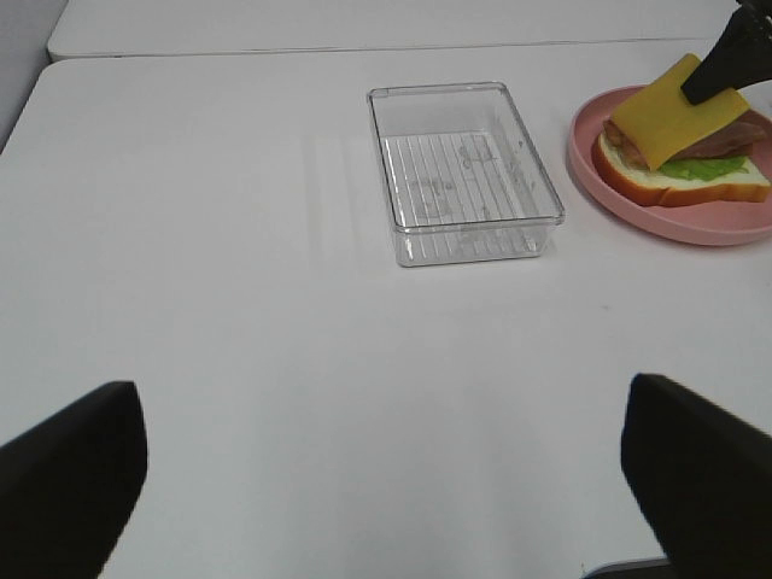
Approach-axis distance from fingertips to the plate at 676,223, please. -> 36.1 centimeters
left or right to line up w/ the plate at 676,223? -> Right
